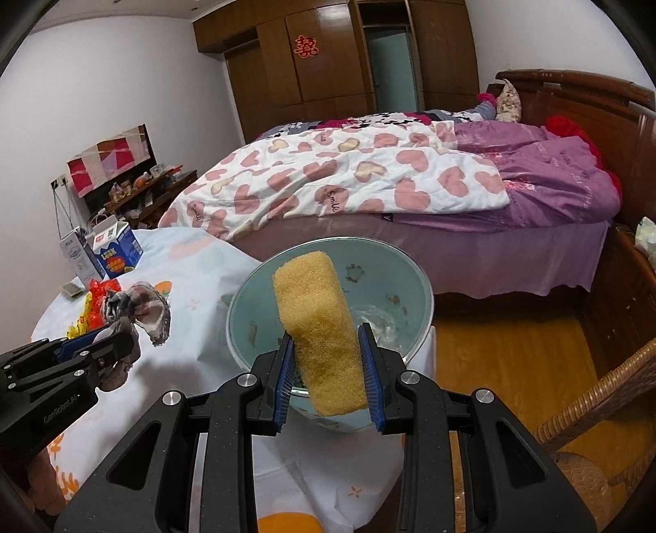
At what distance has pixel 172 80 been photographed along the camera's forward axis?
6.762ft

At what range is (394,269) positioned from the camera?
31.1cm

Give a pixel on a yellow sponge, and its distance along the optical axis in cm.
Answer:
(317, 324), 10.7 cm

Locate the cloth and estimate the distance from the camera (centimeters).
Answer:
(137,311), 15.8 centimeters

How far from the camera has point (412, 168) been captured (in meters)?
0.727

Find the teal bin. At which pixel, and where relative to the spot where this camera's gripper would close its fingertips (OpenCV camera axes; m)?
(368, 262), offset (0.059, -0.046, 0.213)

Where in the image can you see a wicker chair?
[593, 403]

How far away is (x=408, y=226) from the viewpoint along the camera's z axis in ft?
2.290

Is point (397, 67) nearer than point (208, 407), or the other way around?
point (208, 407)

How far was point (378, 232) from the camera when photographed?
73.6 centimetres

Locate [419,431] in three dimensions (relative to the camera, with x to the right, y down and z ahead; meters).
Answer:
(0.025, 0.043, 0.054)

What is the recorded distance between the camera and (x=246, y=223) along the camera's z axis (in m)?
0.819

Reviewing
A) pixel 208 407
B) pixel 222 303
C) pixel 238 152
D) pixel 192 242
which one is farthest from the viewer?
pixel 238 152

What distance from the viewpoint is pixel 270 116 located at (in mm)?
3395

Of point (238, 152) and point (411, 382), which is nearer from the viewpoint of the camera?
point (411, 382)

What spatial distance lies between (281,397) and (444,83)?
3.404m

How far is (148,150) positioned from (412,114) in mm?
2451

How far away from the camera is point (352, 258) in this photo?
35.3 centimetres

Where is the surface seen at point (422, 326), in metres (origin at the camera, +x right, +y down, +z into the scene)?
(0.086, 0.050, 0.207)

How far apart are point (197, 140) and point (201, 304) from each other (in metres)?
3.441

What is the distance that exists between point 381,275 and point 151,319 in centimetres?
27.6
